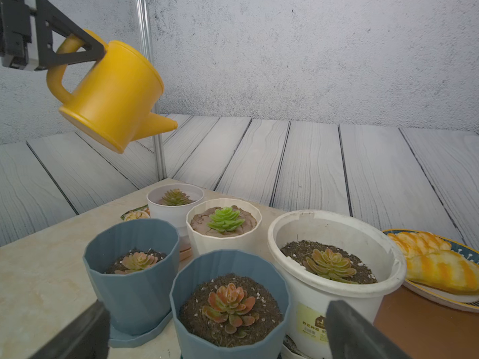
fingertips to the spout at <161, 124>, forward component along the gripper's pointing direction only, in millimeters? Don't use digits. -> two hundred ninety-nine millimetres
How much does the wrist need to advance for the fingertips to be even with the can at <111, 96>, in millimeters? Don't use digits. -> two hundred thirty-six millimetres
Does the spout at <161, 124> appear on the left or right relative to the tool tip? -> left
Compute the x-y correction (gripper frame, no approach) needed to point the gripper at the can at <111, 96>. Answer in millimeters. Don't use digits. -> left one hundred forty-one millimetres, up forty-three millimetres
